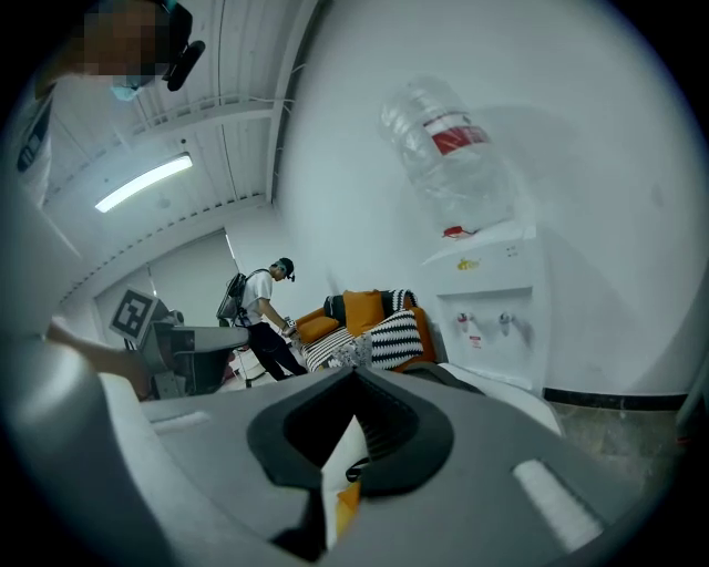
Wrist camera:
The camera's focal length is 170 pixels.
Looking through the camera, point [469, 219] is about 0.34 metres away.
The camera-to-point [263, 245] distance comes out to 2.79 metres.
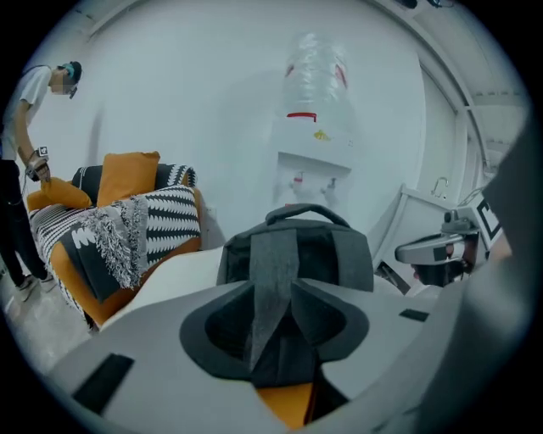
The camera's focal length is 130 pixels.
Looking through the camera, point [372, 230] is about 0.83 metres away.
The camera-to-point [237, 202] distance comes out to 0.71 metres.
